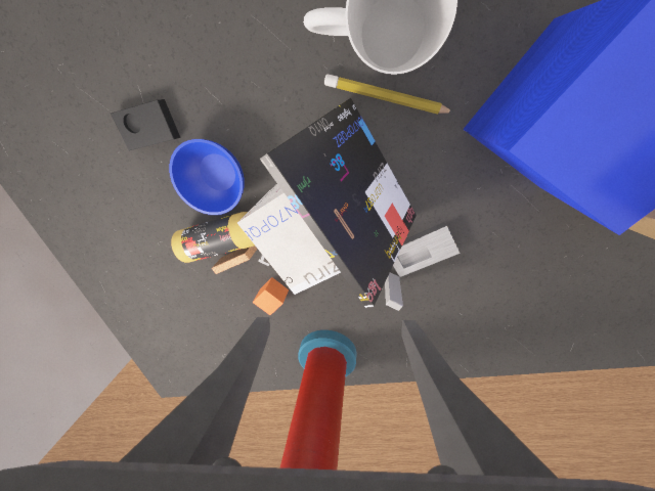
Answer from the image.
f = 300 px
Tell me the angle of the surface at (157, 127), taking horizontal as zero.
0°
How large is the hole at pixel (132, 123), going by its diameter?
0.021 m
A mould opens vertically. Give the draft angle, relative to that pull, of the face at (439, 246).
90°
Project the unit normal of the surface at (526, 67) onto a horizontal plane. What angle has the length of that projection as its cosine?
0°
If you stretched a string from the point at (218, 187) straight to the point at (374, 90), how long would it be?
0.210 m
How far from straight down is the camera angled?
29°
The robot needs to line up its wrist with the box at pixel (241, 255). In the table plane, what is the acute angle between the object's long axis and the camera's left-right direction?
28°
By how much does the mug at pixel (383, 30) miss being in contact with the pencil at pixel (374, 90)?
0.015 m
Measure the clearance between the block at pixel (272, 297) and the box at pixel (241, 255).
0.047 m
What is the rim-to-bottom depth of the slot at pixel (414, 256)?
0.008 m
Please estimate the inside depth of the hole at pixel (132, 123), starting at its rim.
0.005 m
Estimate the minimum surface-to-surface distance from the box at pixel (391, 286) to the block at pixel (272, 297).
0.137 m
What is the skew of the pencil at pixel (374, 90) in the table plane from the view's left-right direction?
13°
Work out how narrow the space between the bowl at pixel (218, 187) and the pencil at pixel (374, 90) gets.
0.120 m
